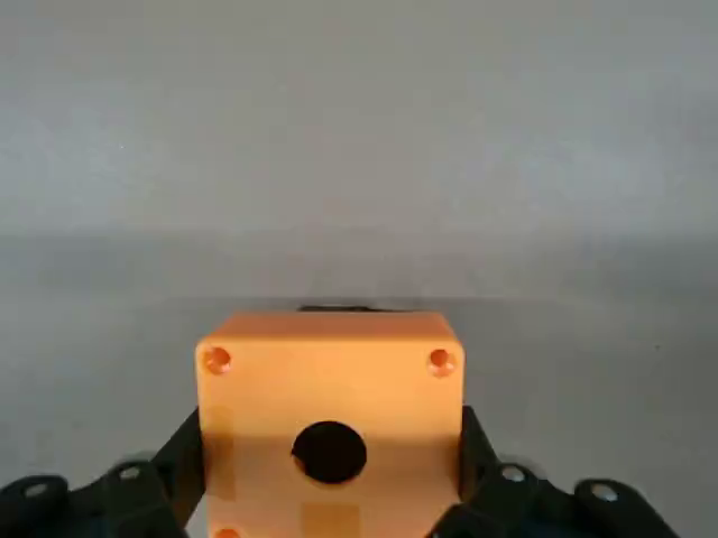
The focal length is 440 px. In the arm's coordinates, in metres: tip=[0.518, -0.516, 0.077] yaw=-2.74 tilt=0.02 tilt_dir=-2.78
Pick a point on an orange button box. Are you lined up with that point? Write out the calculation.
Orange button box: at (330, 417)
Where the gripper would land: (337, 416)
Error right in the image ≈ 0.000 m
Error up in the image ≈ 0.014 m
Image right, in the arm's axes = (cos(yaw), sin(yaw)) = (cos(-2.74), sin(-2.74)) = (-0.920, -0.391)
Image up, in the arm's axes = (-sin(yaw), cos(yaw)) = (0.391, -0.920)
Move = error right * image right + error up * image up = 0.000 * (-0.920, -0.391) + 0.014 * (0.391, -0.920) = (0.005, -0.013) m
New position = tip + move = (0.518, -0.516) + (0.005, -0.013) = (0.523, -0.529) m
Distance to move = sqrt(0.005^2 + (-0.013)^2) = 0.014 m
Lined up (within 0.02 m)? 0.014 < 0.02, so yes
